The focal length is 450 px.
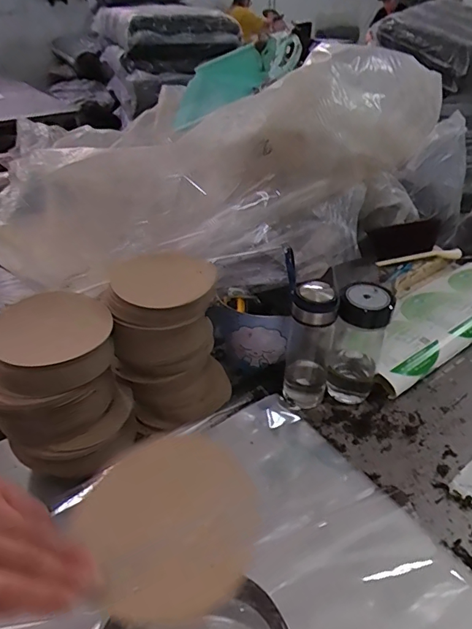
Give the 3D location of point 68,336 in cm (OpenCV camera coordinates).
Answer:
(-21.3, 2.8, 57.7)

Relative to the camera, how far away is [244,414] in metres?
0.689

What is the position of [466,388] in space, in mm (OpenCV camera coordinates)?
(374, 121, 738)

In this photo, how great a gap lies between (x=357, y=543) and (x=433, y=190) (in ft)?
2.800

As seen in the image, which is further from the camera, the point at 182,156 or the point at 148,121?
the point at 148,121

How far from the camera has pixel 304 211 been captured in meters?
0.895

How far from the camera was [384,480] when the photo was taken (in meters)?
0.599

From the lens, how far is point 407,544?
51.9 cm

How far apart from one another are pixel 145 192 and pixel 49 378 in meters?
0.499

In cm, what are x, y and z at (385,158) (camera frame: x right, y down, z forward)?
(33.2, -34.6, 100.7)

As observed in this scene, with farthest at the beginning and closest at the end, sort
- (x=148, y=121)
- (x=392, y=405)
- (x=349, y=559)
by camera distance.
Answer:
(x=148, y=121) → (x=392, y=405) → (x=349, y=559)

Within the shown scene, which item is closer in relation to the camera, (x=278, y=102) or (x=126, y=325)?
(x=126, y=325)

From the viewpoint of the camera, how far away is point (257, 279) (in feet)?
2.228

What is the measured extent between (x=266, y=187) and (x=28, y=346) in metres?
0.523

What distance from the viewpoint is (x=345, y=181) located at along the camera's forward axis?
974mm

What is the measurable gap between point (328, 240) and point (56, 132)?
0.782 m

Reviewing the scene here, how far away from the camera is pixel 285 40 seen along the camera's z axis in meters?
1.053

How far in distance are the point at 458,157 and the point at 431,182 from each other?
7.6 centimetres

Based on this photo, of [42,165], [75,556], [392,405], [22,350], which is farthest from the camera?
[42,165]

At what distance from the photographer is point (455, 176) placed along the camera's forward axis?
42.06 inches

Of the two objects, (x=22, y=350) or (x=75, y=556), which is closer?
(x=75, y=556)

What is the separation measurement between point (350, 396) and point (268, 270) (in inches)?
9.68

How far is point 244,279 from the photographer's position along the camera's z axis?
0.685 meters
